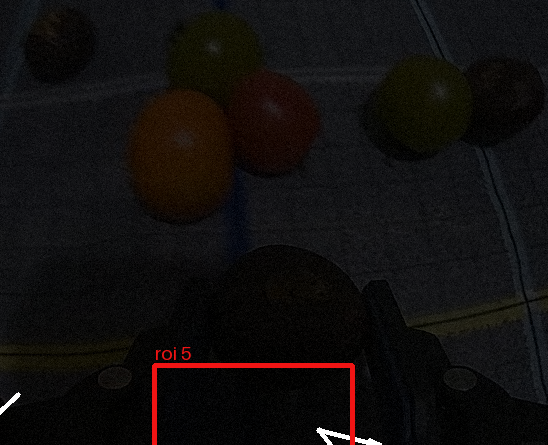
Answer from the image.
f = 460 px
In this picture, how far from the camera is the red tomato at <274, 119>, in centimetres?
Approx. 14.5 centimetres.
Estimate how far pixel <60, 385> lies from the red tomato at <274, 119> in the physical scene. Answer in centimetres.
Approx. 11.3 centimetres.
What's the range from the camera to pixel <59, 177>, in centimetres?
Approx. 16.2 centimetres.
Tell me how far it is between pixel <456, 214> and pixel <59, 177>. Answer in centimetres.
Approx. 15.3 centimetres.
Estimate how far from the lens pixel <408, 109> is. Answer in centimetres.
Approx. 15.2 centimetres.
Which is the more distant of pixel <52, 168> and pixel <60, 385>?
Pixel <52, 168>.
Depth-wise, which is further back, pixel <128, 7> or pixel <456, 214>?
Pixel <128, 7>.
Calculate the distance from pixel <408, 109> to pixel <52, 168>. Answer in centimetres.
Approx. 13.5 centimetres.
